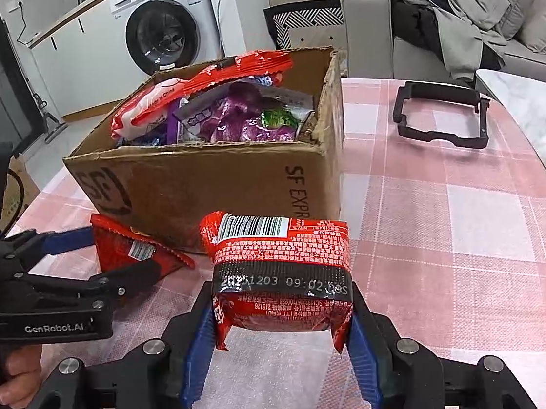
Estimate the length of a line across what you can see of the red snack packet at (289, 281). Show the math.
Real size ≈ 4.6 cm
Endpoints: (213, 280), (351, 283)
Apparent size = √((351 - 213)² + (283 - 280)²) = 138 px
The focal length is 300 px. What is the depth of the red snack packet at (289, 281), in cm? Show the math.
Depth = focal length × real size / apparent size = 300 × 4.6 / 138 = 10.0 cm
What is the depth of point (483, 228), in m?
0.217
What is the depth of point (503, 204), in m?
0.229
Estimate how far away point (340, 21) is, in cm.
161.1
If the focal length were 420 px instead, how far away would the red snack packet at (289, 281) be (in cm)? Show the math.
Depth = focal length × real size / apparent size = 420 × 4.6 / 138 = 14.0 cm
